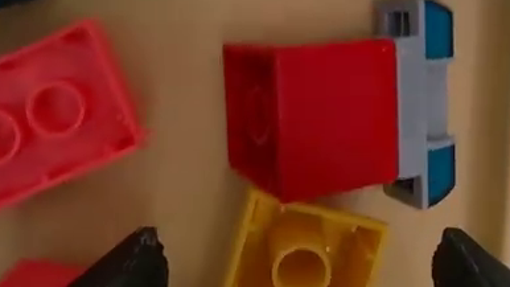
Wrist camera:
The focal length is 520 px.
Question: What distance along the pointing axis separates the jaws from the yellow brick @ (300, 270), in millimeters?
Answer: About 16 mm along the axis.

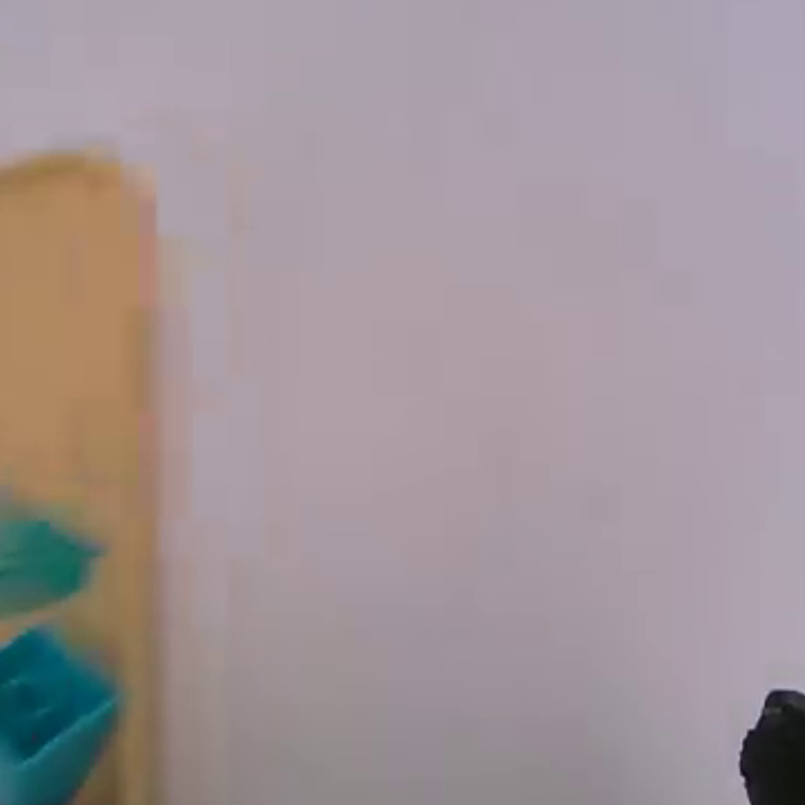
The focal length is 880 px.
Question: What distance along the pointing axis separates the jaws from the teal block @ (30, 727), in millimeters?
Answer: About 82 mm along the axis.

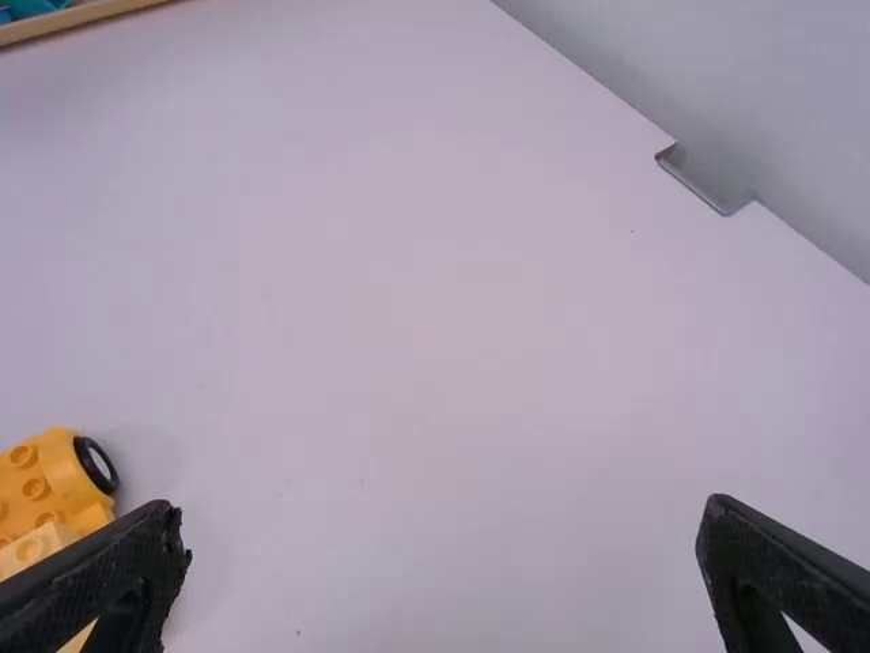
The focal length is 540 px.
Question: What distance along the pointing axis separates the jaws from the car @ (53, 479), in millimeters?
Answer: About 87 mm along the axis.

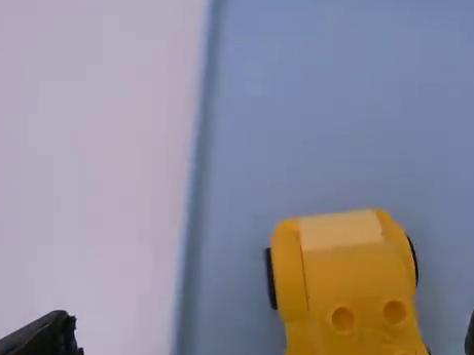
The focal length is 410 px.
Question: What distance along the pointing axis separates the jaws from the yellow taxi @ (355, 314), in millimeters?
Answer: About 30 mm along the axis.

